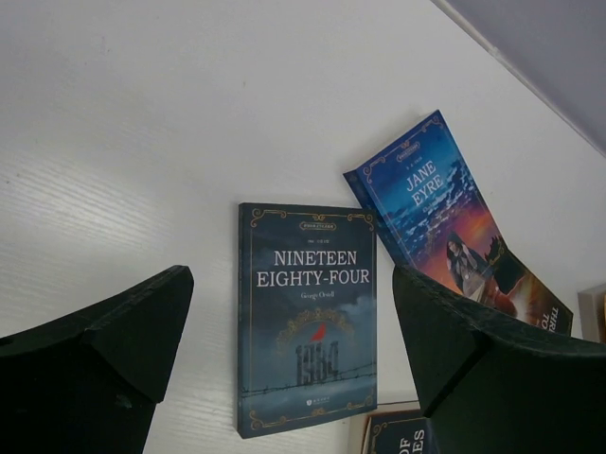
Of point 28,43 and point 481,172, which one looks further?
point 481,172

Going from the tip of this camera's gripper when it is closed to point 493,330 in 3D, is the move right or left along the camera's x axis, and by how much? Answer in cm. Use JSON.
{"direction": "right", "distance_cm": 4.7}

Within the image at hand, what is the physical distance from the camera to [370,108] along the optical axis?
0.42m

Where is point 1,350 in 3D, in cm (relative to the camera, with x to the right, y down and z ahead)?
(-5.8, 2.2, 7.0)

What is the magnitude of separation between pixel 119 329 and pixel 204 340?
245 mm

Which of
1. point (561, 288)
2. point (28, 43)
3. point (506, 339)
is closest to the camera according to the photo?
point (506, 339)

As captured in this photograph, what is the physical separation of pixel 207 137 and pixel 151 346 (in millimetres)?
258

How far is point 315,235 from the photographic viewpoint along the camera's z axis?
359mm

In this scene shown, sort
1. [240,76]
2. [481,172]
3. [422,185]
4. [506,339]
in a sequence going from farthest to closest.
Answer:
[481,172]
[422,185]
[240,76]
[506,339]

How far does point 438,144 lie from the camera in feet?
1.43

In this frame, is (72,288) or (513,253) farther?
(513,253)

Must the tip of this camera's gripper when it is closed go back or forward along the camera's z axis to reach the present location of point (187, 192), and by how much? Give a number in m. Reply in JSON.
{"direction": "forward", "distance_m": 0.177}

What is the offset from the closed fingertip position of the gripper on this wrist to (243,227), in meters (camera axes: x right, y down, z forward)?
(-0.050, -0.021, 0.184)

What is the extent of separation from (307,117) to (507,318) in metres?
0.33

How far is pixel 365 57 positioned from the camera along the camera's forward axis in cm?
42.6

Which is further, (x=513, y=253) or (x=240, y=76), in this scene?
(x=513, y=253)

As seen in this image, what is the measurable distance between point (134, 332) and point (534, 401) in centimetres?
9.5

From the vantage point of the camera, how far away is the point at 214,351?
12.95 inches

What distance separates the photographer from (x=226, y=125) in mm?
346

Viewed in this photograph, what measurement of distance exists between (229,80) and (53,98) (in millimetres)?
145

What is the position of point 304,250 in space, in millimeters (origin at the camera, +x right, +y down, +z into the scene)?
(-1, 17, 353)

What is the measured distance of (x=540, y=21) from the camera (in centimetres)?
48.3

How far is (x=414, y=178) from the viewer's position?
0.41m

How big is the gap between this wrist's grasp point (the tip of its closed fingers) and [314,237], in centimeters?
20.9

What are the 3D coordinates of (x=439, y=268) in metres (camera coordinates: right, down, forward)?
(0.155, 0.041, 0.427)

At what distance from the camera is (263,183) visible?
14.16 inches

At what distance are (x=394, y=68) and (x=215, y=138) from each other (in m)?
0.24
